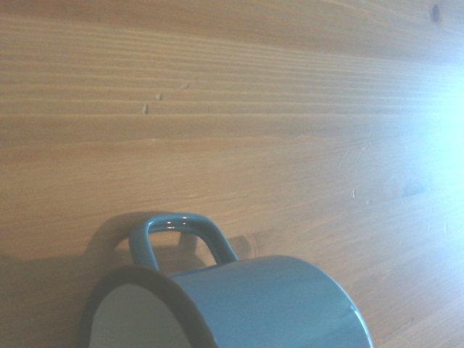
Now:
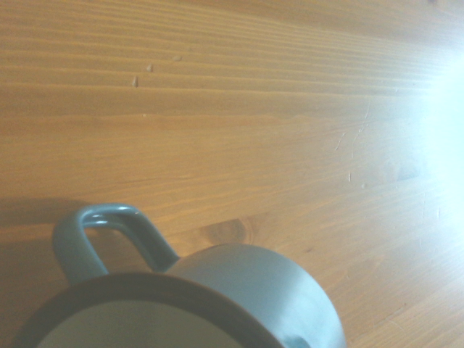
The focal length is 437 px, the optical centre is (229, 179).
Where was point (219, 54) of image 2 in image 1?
[224, 80]
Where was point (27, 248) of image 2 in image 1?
[45, 264]
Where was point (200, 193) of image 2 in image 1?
[206, 212]
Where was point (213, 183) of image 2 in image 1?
[219, 201]
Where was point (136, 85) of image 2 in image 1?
[146, 113]
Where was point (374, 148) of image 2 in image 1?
[378, 166]
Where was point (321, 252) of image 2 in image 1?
[326, 267]
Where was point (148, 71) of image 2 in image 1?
[158, 99]
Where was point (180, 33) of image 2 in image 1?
[187, 63]
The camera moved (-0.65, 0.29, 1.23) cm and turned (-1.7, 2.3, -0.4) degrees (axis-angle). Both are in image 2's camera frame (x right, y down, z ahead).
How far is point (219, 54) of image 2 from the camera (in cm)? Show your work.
Same point in image 1: (224, 80)
Lens distortion: small
Without the rotation = (224, 80) rotated by (1.7, -2.3, 0.4) degrees = (207, 66)
Shift in x = 207 - 219 = -12 px
Pixels from centre = 207 - 229 = -22 px
Depth = (focal length × move right - pixels from centre × move ahead) / shift = (437 × (-0.65) - (-22) × 1.23) / (-12) = (-284.05 - (-27.06)) / (-12) = -256.99 / (-12) = 21.4 cm
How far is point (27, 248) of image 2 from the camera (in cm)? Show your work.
Same point in image 1: (45, 264)
Lens distortion: small
Without the rotation = (45, 264) rotated by (1.7, -2.3, 0.4) degrees = (24, 251)
Shift in x = 24 - 27 = -3 px, too small to triangulate
Depth by eye ≈ 15.5 cm
